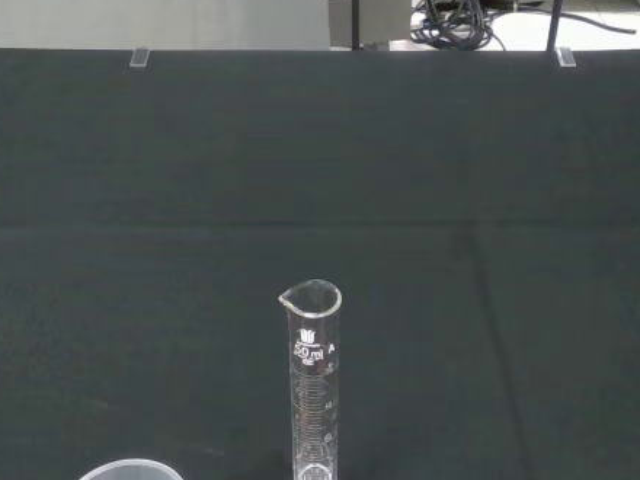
The cylinder @ column 313, row 422 sits 0.479 meters from the camera.
Out of the surface at column 198, row 32 and the surface at column 185, row 387, closest to the camera is the surface at column 185, row 387.
Going straight from the cylinder @ column 313, row 422 to the surface at column 198, row 32 covers 0.986 meters.
Measured from the camera, the surface at column 186, row 469 is 0.593 meters away.
